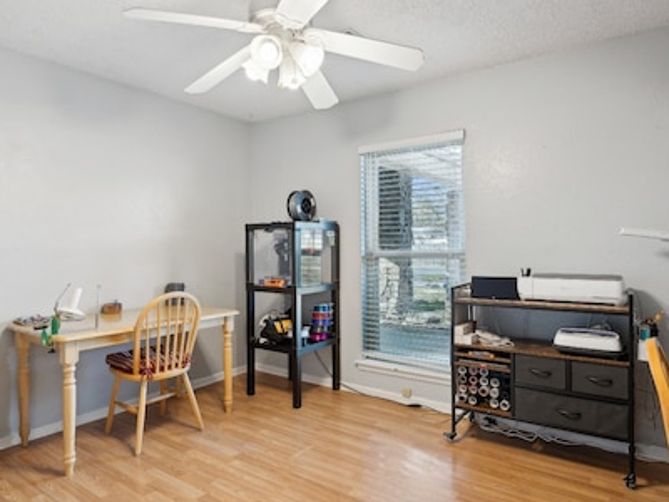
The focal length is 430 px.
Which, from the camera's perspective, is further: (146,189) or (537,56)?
(146,189)

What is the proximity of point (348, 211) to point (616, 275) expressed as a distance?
6.47ft

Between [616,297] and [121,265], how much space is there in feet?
10.6

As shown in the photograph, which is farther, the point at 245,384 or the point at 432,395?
the point at 245,384

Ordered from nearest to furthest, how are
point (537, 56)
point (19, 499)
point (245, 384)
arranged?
point (19, 499), point (537, 56), point (245, 384)

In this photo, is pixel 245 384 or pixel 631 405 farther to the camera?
pixel 245 384

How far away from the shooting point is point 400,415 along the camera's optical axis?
3.10 meters

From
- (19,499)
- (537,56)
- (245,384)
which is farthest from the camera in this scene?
(245,384)

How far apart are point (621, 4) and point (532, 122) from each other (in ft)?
2.53

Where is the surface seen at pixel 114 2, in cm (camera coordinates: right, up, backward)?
(-109, 124, -218)

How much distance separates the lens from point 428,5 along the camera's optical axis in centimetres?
217

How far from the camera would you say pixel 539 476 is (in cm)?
226

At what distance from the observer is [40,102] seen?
2847mm

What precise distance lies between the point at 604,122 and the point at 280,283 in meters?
2.46

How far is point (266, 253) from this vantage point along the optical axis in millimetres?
3619

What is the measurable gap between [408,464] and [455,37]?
2463 mm

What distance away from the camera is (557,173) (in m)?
2.69

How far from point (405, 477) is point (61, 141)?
301 centimetres

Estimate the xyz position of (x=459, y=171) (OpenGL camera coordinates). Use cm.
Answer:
(90, 57, -309)

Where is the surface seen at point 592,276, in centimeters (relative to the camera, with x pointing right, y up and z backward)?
(142, -14, -234)

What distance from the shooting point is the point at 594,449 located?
252 centimetres

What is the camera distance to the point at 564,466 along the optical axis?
236cm

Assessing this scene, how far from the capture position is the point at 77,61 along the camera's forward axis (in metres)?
2.88
